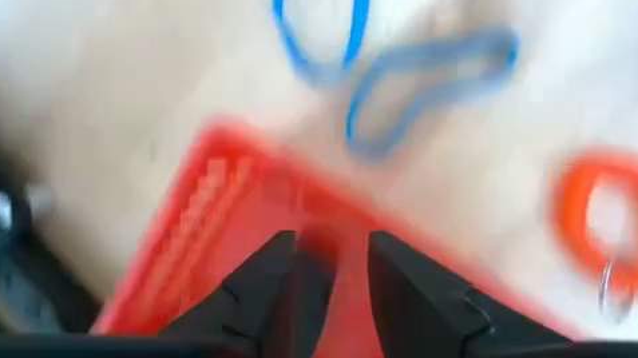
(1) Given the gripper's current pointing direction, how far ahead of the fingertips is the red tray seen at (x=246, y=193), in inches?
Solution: about 3.4 inches
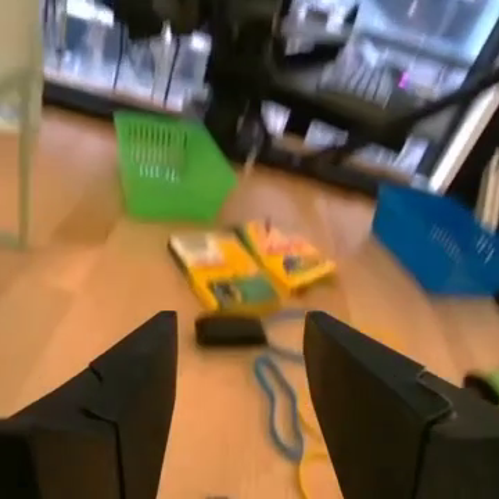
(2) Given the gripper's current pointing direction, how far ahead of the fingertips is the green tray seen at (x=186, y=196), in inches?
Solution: about 13.7 inches
